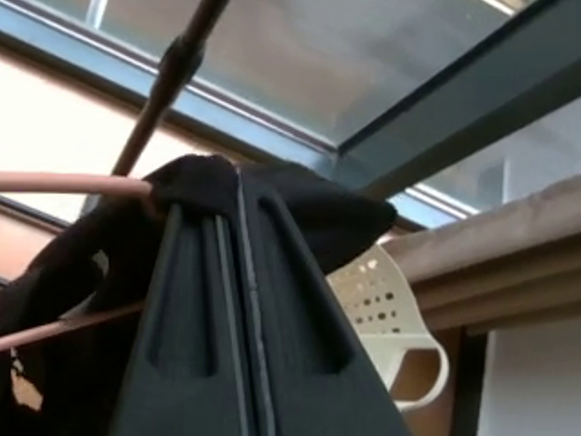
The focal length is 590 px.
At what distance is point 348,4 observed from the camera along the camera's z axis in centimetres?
112.0

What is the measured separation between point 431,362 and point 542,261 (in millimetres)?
515

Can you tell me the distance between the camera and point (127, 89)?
130.7 cm

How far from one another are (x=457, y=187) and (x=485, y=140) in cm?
49.5

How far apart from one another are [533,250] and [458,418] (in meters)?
0.576

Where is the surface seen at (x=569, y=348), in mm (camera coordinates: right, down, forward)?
(553, 264, 1292)

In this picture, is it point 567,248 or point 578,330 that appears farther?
point 578,330

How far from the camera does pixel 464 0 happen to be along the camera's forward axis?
105.6cm

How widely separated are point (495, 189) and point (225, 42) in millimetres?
707

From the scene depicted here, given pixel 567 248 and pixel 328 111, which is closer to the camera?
pixel 567 248

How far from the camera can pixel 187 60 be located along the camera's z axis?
48.9 centimetres

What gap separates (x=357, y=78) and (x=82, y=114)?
61.9 cm

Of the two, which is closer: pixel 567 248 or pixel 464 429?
pixel 567 248

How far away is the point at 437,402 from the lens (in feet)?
4.937

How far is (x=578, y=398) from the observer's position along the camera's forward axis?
123.5cm

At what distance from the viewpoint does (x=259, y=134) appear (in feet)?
4.671

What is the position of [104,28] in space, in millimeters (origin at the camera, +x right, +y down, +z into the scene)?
(-433, -446, 1310)

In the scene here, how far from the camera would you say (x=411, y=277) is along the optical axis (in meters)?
1.308

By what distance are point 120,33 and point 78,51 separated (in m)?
0.106

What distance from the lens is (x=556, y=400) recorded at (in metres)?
1.272

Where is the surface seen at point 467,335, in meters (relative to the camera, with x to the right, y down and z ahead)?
(0.434, 0.296, 1.559)
